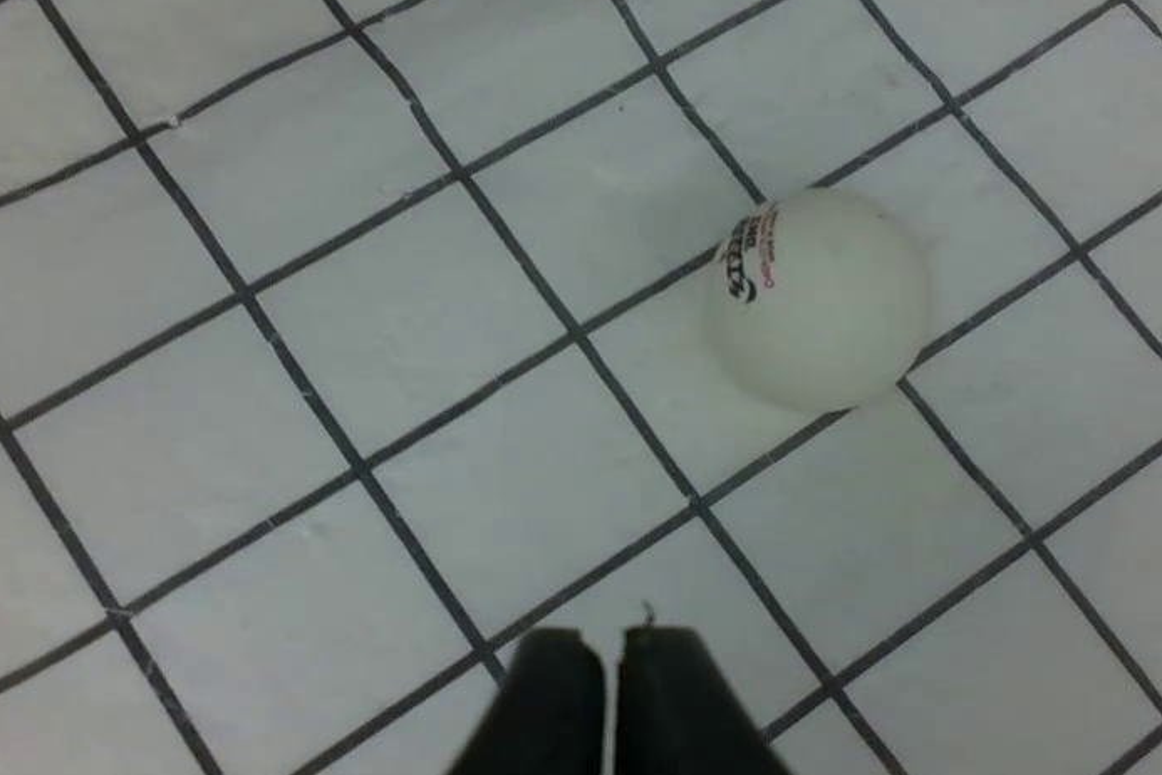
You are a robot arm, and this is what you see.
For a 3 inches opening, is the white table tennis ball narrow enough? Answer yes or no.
Yes
